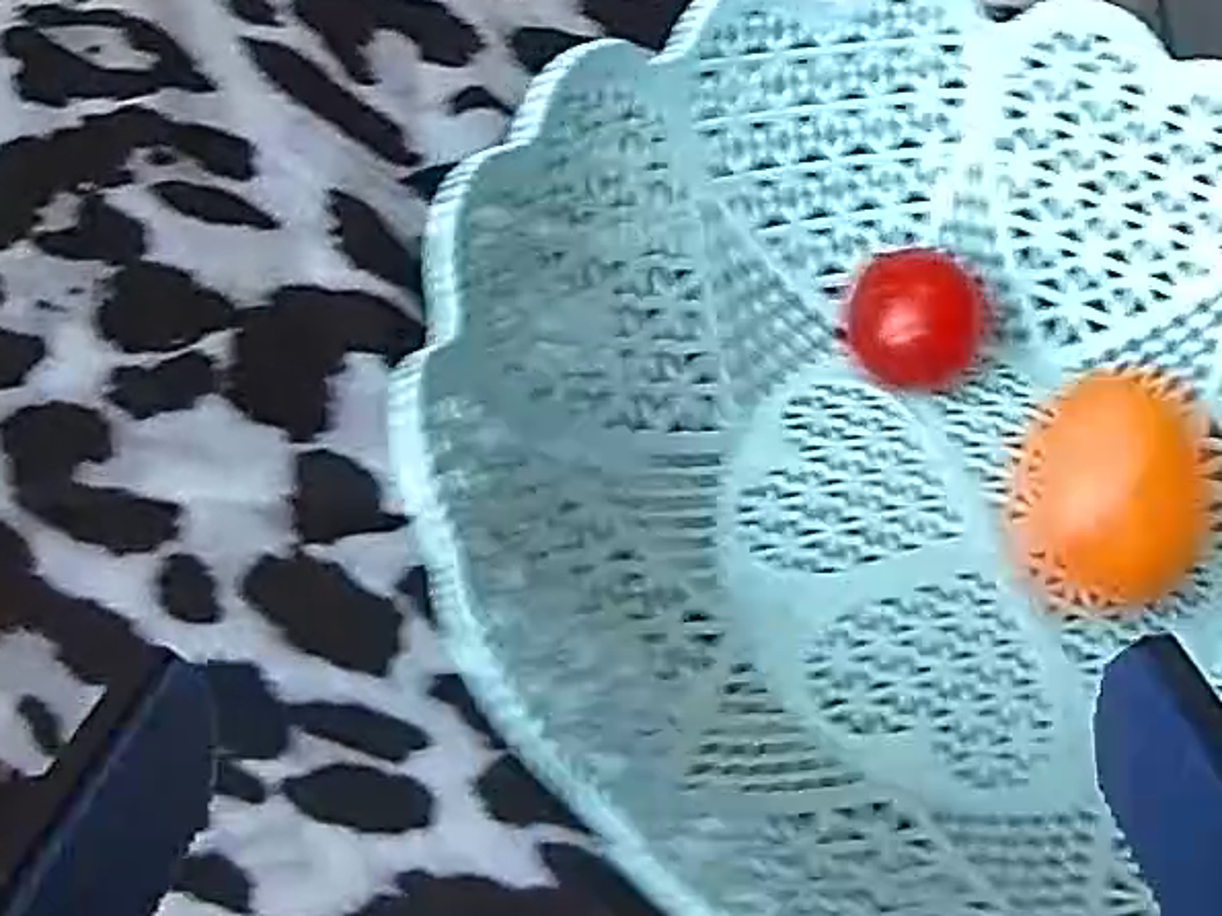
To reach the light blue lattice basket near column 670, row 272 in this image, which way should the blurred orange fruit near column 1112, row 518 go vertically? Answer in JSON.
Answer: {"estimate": "up"}
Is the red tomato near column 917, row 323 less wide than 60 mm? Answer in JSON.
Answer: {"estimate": true}
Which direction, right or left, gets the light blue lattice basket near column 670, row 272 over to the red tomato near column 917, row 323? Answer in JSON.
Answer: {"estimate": "right"}
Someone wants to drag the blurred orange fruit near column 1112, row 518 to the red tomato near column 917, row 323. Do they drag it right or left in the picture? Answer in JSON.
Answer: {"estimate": "left"}
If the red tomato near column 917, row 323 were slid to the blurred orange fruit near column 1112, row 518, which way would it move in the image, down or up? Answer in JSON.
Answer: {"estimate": "down"}
